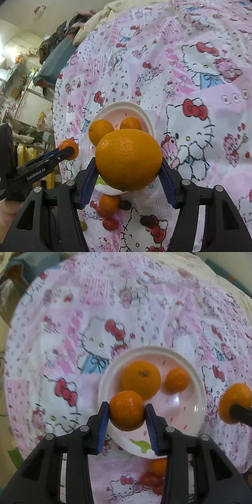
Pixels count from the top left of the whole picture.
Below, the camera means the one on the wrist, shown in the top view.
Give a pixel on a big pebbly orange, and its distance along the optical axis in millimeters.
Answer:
(128, 159), 90 millimeters

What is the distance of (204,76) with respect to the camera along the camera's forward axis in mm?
171

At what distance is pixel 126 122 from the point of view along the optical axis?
9.00 inches

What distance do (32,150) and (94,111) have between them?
1.82 metres

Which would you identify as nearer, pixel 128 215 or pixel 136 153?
pixel 136 153

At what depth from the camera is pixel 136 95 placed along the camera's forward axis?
0.27 m

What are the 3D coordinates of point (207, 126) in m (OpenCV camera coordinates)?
(0.119, 0.000, 0.145)

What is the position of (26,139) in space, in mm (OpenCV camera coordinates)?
(-1154, 141, 1019)

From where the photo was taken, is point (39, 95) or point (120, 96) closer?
point (120, 96)

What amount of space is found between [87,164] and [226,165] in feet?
0.94

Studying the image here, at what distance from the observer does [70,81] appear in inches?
17.74

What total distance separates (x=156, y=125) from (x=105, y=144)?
0.14 metres

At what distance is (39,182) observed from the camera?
131.9 cm

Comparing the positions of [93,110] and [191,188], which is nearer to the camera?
[191,188]

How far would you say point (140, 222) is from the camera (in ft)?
0.54

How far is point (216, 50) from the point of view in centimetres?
15.9

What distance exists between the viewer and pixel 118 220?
0.19 metres

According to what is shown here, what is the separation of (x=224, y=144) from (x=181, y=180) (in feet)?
0.39
